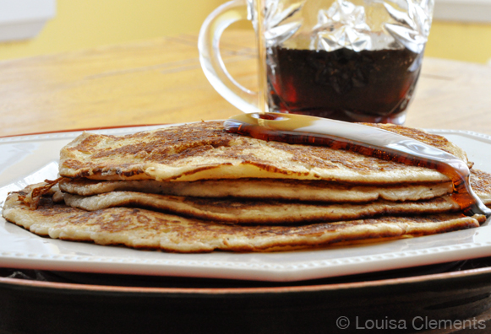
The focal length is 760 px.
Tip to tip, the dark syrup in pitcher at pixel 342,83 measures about 7.0 centimetres.
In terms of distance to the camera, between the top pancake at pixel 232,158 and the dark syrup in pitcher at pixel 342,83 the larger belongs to the dark syrup in pitcher.
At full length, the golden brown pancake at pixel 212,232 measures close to 14.6 centimetres.
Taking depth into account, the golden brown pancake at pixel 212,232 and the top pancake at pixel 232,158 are 3.0 centimetres apart.
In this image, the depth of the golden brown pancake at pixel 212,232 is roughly 23.5 centimetres.
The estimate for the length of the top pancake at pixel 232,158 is 13.8 centimetres.
